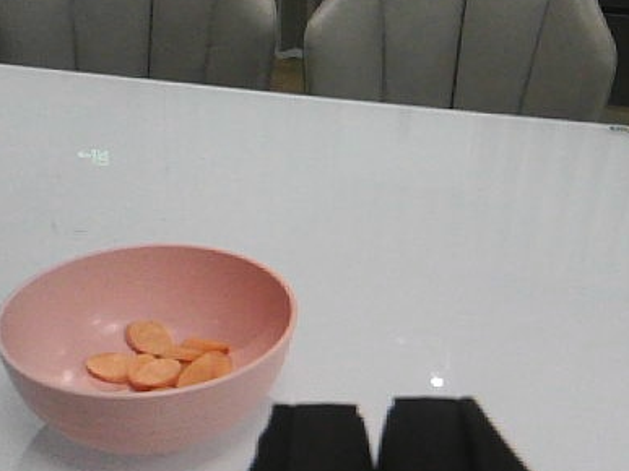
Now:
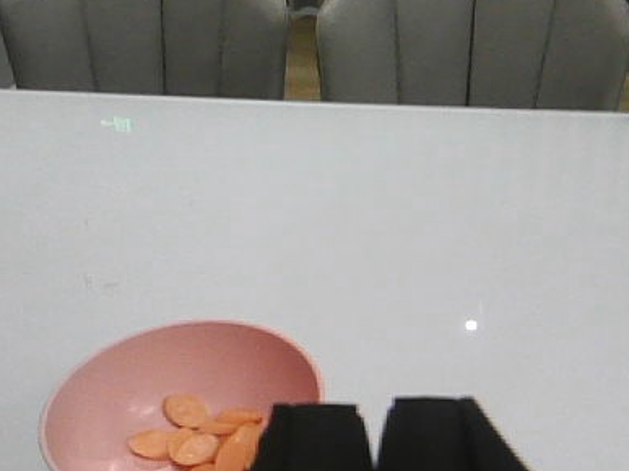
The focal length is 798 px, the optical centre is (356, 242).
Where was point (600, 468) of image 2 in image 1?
[577, 419]
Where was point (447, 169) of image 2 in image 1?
[430, 157]
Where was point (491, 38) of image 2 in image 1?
[476, 61]
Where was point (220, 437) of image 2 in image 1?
[184, 362]
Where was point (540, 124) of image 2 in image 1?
[523, 126]
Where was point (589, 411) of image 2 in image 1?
[566, 369]
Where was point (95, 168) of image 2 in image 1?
[71, 132]
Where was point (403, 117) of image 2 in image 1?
[388, 112]
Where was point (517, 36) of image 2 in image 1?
[502, 60]
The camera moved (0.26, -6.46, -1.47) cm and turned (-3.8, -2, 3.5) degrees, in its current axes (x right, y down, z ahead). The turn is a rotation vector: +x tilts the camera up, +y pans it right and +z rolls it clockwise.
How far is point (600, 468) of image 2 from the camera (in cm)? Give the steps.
In image 1: (577, 419)
Lens distortion: small
With the camera's turn undone = (577, 419) rotated by (3.8, 2, -3.5) degrees = (613, 351)
Shift in y = 351 - 468 = -117 px
Pixels from centre = 351 - 242 = 109 px
Depth = (focal length * move down - pixels from centre * move ahead) / shift = (798 * (-6.46) - 109 * (-1.47)) / (-117) = (-5155.08 - (-160.23)) / (-117) = -4994.85 / (-117) = 42.7 cm
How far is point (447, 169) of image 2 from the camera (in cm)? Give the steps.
In image 1: (430, 157)
Lens distortion: small
With the camera's turn undone = (430, 157) rotated by (3.8, 2, -3.5) degrees = (452, 97)
Shift in y = 97 - 169 = -72 px
Pixels from centre = 97 - 242 = -145 px
Depth = (focal length * move down - pixels from centre * move ahead) / shift = (798 * (-6.46) - (-145) * (-1.47)) / (-72) = (-5155.08 - 213.15) / (-72) = -5368.23 / (-72) = 74.6 cm
